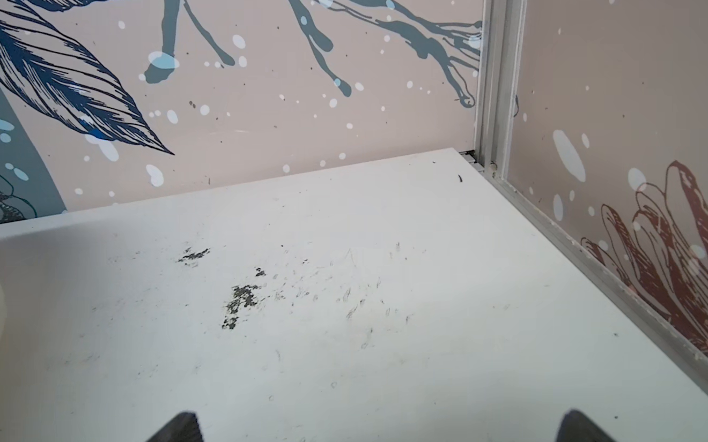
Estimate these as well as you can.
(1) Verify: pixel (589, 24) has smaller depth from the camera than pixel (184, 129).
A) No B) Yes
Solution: B)
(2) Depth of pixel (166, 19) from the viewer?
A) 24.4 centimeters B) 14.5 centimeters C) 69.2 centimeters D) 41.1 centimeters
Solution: D)
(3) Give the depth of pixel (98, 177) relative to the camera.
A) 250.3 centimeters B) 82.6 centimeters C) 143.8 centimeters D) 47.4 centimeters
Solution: D)
